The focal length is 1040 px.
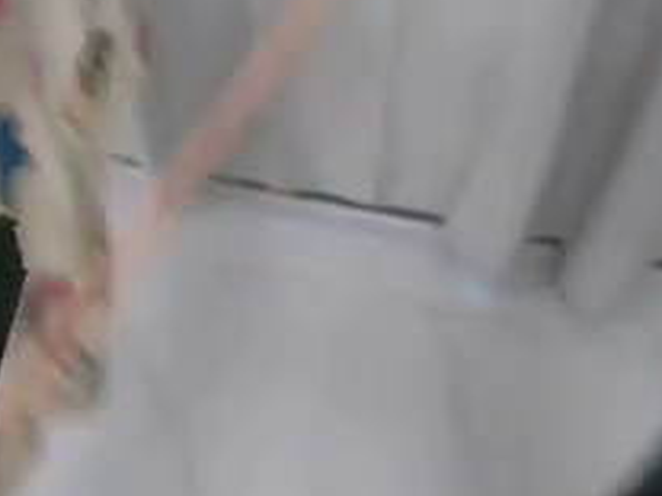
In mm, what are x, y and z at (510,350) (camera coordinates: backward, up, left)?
(-1255, -124, -217)

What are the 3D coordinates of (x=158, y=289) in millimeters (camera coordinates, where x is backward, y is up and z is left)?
(-1271, -51, 211)

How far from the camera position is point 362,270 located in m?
1.30

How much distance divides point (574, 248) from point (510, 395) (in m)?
0.19

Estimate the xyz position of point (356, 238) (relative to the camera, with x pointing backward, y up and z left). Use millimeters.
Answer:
(-1326, 12, -33)

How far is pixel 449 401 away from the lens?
1.22m

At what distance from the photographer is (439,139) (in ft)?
4.04

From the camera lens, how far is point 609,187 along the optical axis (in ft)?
3.77

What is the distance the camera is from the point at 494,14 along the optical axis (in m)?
1.05

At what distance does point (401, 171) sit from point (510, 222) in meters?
0.15

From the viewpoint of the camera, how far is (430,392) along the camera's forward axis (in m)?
1.22

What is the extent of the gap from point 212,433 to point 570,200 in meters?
0.49

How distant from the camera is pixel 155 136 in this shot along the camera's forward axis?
1283 millimetres

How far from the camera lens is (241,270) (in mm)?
1291

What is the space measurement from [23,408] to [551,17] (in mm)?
695

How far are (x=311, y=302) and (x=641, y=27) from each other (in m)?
0.51

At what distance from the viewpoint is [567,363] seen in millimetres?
1248
